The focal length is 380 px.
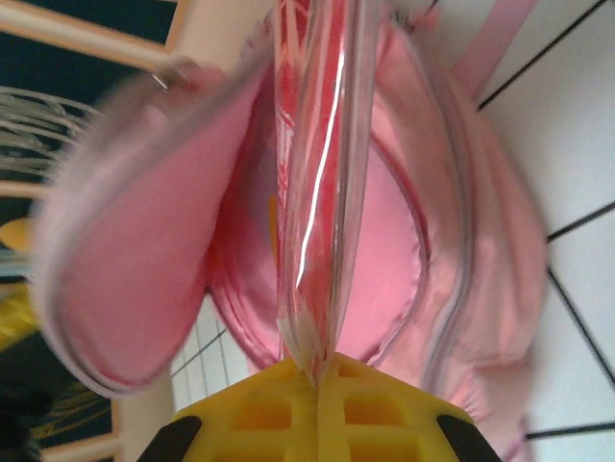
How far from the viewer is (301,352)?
0.086 m

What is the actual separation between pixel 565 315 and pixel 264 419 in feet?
0.695

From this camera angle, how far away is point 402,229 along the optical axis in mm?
263

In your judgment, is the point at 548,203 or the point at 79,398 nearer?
the point at 548,203

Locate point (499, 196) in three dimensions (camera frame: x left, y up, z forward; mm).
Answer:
(-120, 24, 235)

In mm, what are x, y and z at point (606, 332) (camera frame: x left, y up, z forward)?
(-159, -52, 199)

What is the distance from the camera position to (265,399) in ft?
0.232

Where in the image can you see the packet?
[317,145]

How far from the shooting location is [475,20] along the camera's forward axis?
26.5 cm

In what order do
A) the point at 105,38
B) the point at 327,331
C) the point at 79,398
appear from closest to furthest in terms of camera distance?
the point at 327,331 < the point at 105,38 < the point at 79,398

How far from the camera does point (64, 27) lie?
1.530 feet

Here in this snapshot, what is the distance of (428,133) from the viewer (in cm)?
25.3

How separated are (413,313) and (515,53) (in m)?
0.182

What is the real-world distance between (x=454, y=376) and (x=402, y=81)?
7.97 inches

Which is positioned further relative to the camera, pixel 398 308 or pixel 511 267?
pixel 398 308

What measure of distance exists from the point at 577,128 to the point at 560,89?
1.03 inches

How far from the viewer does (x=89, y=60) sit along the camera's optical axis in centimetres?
51.0

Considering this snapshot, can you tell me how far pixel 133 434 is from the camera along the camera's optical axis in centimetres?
80.7
